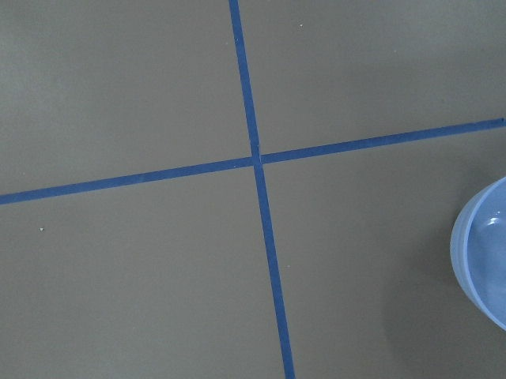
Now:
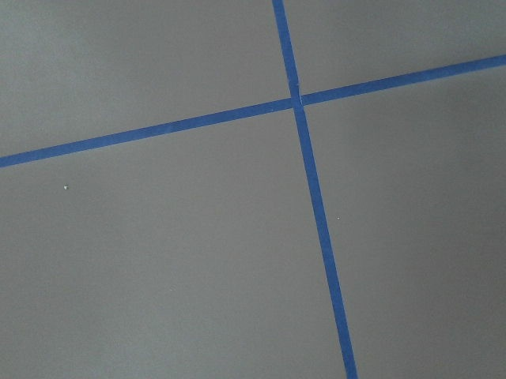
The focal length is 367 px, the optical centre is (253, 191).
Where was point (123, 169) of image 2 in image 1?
[96, 213]
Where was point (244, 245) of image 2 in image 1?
[204, 287]
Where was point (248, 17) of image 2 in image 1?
[217, 84]
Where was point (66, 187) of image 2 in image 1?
[41, 229]
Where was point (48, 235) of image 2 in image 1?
[22, 272]
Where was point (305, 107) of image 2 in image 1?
[264, 165]
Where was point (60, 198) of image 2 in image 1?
[35, 238]
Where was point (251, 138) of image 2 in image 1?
[215, 191]
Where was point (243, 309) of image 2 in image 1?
[201, 348]
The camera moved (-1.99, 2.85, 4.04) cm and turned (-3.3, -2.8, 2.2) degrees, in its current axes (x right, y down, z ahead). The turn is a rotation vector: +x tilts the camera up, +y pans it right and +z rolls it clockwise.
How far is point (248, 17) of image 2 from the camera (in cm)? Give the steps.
Match in image 1: (217, 84)
Lens distortion: small
Corrected for the turn = (217, 84) rotated by (3.3, 2.8, -2.2) degrees = (230, 62)
Disparity in y = 62 - 17 = 45 px
Pixels from centre = 62 - 191 = -129 px
Depth = (focal length · move down - pixels from centre · move ahead) / disparity = (367 · 2.85 - (-129) · 4.04) / 45 = (1045.95 - (-521.16)) / 45 = 1567.11 / 45 = 34.8 cm
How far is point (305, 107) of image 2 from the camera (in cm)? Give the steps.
Match in image 1: (264, 165)
Lens distortion: small
Corrected for the turn = (264, 165) rotated by (3.3, 2.8, -2.2) degrees = (281, 143)
Disparity in y = 143 - 107 = 36 px
Pixels from centre = 143 - 191 = -48 px
Depth = (focal length · move down - pixels from centre · move ahead) / disparity = (367 · 2.85 - (-48) · 4.04) / 36 = (1045.95 - (-193.92)) / 36 = 1239.87 / 36 = 34.4 cm
